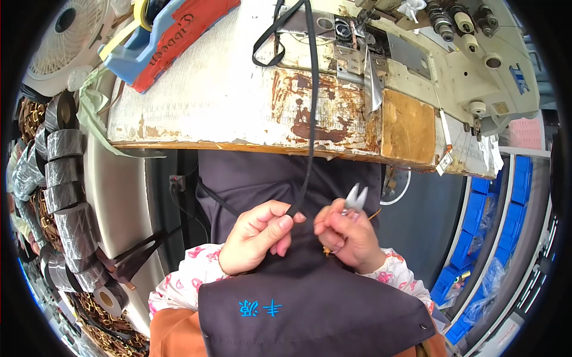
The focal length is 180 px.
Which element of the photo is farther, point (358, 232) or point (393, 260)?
point (393, 260)

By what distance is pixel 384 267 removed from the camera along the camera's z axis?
21.3 centimetres

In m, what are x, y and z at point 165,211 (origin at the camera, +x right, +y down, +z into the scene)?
(-0.726, 0.219, 0.914)

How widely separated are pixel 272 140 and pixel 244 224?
0.102 m

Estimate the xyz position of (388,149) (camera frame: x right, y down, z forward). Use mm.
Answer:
(142, -36, 224)

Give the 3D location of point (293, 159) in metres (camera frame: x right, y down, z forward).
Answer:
(0.017, -0.036, 0.419)

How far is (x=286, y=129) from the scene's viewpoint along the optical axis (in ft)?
0.702

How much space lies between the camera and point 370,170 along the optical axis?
15.73 inches

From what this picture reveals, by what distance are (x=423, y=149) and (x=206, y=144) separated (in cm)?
32.1

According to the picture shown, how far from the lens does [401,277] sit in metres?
0.217

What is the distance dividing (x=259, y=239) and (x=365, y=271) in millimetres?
167

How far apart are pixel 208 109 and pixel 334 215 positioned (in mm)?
197

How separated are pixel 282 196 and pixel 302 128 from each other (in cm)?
17.4

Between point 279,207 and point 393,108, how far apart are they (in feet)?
0.691

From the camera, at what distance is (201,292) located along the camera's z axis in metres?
0.137

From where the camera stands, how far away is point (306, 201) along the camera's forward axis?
1.187 ft

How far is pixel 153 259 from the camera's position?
1.058 ft

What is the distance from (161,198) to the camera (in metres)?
0.893

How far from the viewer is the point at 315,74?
202 mm
